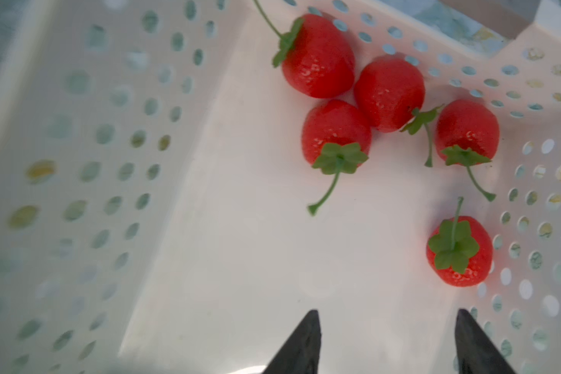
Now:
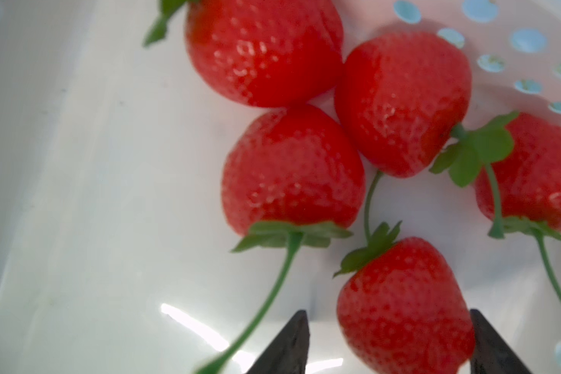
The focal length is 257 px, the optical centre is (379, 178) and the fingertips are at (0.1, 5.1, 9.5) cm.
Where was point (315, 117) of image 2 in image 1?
[344, 102]
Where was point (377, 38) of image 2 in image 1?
[374, 62]
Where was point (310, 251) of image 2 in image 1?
[345, 176]
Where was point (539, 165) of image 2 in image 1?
[462, 120]
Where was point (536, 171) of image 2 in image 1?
[460, 124]
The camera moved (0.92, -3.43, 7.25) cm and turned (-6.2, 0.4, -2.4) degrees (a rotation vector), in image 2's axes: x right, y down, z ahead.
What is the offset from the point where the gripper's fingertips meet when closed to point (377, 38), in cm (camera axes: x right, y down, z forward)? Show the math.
Same point in image 1: (374, 62)
Lens distortion: small, but non-square pixels can throw off triangulation
Depth ≈ 7.5 cm
Right of the camera ≈ -0.1 cm
Down from the camera ≈ -3.8 cm
Offset = (right, down, depth) − fingertips = (-0.1, -3.8, 7.5) − (0.1, 5.1, 9.5) = (-0.2, -8.9, -2.0) cm
Between the fingers? no
